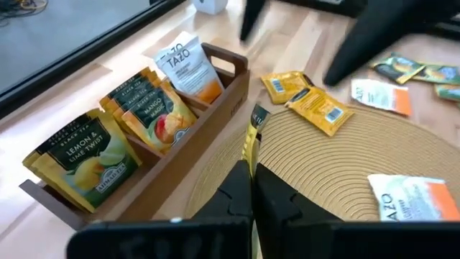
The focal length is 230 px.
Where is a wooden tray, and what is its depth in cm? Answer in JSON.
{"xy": [131, 205], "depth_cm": 18.6}
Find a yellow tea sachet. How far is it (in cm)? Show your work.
Location: (326, 112)
Opposite edges: (297, 93), (342, 124)
Apparent size = √((342 - 297)² + (124 - 93)²) = 55 px
True size ≈ 7.4 cm
Depth = focal length × true size / apparent size = 230 × 7.4 / 55 = 30.9 cm
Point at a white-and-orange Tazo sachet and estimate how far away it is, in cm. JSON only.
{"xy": [379, 94], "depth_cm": 34.5}
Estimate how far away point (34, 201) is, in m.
0.229
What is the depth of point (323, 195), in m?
0.243
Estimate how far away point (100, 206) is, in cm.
21.7
